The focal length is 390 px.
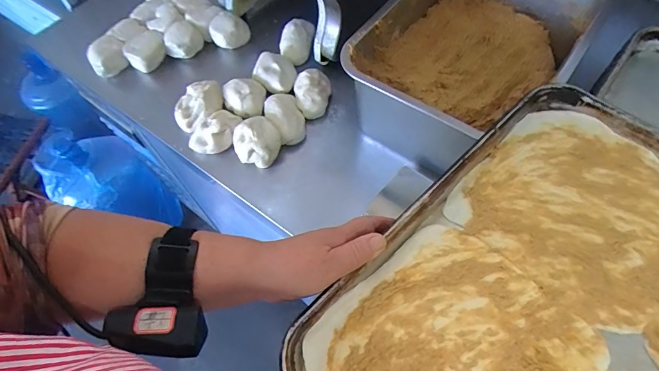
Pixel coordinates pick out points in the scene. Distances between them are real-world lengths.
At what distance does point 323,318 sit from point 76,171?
40.78 inches

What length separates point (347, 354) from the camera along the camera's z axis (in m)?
0.32

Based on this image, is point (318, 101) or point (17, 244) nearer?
point (17, 244)

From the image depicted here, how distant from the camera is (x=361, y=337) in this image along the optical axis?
32.2cm

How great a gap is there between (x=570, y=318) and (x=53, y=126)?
1.59 metres

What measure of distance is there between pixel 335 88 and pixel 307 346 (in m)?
0.51

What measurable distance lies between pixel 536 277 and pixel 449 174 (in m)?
0.12

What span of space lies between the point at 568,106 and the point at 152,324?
455mm

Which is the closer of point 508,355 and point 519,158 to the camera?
point 508,355

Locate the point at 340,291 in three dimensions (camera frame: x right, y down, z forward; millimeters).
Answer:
(10, 90, 330)

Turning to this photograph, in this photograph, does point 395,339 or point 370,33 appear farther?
point 370,33

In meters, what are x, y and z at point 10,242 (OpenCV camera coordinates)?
(-0.236, 0.043, 0.288)

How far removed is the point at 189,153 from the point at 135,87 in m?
0.21

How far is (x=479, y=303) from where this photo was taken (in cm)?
32.7

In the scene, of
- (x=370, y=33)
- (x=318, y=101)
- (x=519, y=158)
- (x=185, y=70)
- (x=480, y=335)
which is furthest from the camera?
(x=185, y=70)

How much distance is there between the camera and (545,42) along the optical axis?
25.31 inches

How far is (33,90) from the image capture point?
4.464 ft

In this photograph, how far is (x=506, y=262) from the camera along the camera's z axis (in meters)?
0.34

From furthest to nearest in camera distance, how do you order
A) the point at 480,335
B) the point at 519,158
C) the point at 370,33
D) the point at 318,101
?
the point at 318,101
the point at 370,33
the point at 519,158
the point at 480,335

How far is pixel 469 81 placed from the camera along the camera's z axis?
0.62 meters

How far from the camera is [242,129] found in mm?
606

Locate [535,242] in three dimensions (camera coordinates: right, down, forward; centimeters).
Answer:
(18.4, 5.1, 34.8)

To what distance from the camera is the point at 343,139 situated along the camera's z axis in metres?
0.65
